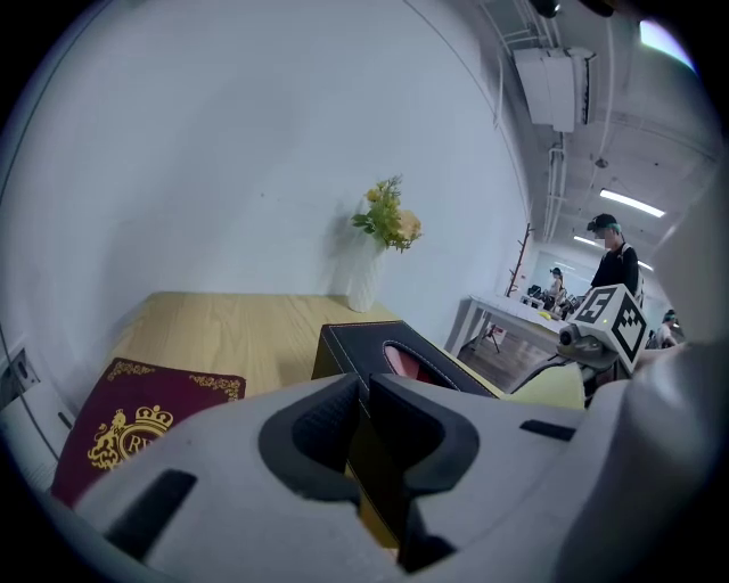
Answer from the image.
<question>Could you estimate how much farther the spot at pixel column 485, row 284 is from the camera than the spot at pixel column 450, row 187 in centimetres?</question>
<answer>79.2</answer>
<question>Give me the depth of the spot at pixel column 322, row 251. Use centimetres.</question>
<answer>45.2</answer>
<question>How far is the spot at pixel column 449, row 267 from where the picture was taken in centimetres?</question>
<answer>90.3</answer>
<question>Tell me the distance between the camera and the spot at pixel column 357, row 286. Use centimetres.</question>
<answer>43.4</answer>
